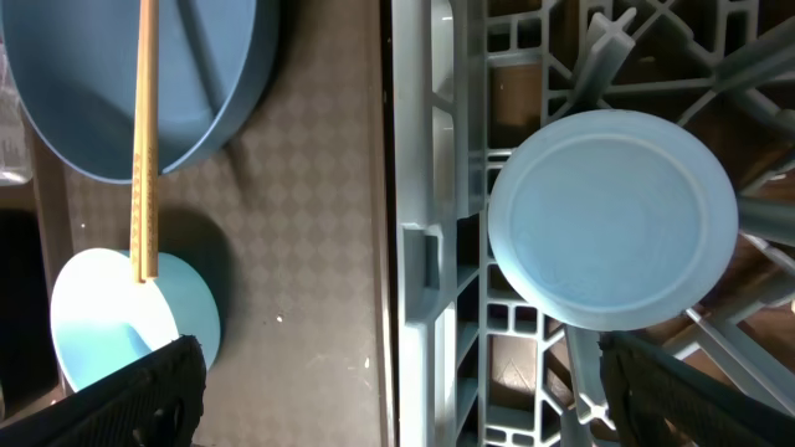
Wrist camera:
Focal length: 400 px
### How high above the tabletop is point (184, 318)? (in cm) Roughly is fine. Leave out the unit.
4

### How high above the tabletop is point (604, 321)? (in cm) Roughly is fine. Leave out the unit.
10

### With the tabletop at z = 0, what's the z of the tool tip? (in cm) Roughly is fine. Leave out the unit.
13

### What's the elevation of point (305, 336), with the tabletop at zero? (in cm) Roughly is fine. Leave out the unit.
0

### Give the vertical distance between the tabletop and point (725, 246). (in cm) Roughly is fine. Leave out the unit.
11

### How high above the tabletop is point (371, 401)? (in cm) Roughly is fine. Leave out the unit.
0

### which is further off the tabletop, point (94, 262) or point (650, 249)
point (650, 249)

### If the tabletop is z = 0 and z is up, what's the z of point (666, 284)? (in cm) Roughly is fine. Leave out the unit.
11

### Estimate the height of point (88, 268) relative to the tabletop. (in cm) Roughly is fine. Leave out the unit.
4

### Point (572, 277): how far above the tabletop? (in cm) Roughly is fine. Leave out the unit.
10

